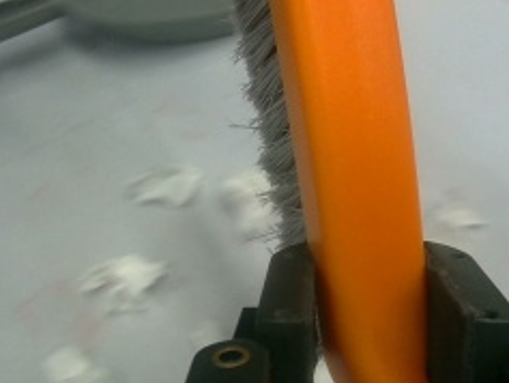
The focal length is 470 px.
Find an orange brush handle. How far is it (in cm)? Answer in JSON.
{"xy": [338, 35], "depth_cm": 8.5}
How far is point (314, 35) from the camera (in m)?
0.084
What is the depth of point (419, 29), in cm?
36.0
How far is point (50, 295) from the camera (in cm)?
25.7
